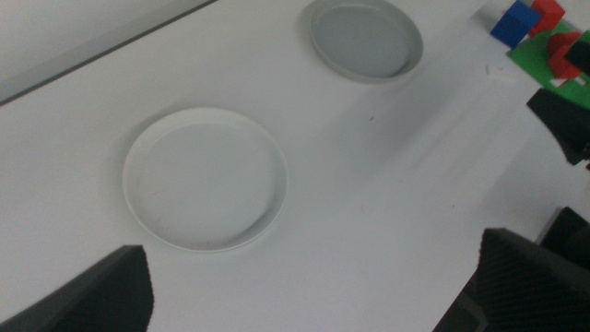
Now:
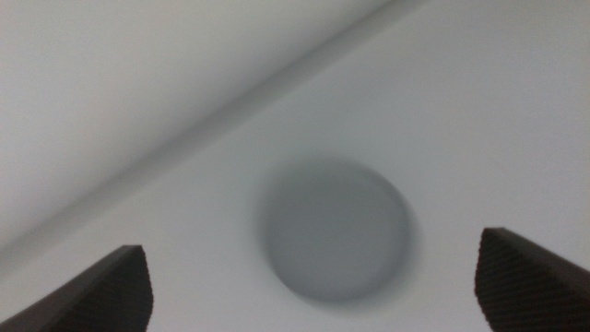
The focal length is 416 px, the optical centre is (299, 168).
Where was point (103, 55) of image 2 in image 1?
out of view
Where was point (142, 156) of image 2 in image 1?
out of view
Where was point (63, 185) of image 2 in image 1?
out of view
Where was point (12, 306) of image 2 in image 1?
out of view
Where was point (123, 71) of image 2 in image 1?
out of view
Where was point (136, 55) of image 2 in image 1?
out of view
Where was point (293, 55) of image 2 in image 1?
out of view
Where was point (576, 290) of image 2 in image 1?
on the gripper
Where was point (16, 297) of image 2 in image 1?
out of view
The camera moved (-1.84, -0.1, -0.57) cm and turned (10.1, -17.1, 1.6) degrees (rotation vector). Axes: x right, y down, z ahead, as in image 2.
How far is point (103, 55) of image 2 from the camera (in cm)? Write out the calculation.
Same point in image 1: out of view, so can't triangulate
Depth ≈ 47.7 cm
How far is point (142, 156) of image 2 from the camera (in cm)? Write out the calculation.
Same point in image 1: out of view, so can't triangulate
Depth ≈ 60.2 cm
